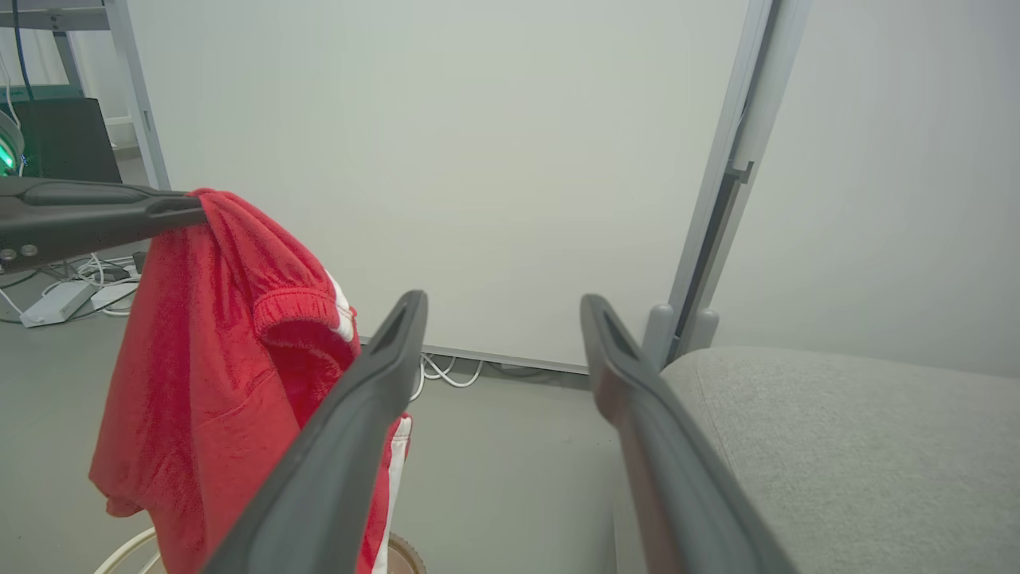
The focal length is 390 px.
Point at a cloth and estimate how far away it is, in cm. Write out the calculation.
Location: (239, 349)
Endpoints: (107, 498), (296, 241)
Size in the image = sqrt((296 - 107)^2 + (498 - 241)^2) = 319 px
Physical size ≈ 15.4 cm
Distance from the camera = focal length * physical size / size in the image = 390 * 15.4 / 319 = 18.8 cm
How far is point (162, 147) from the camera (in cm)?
70.4
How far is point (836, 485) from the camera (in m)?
0.251
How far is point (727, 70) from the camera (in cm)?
53.7
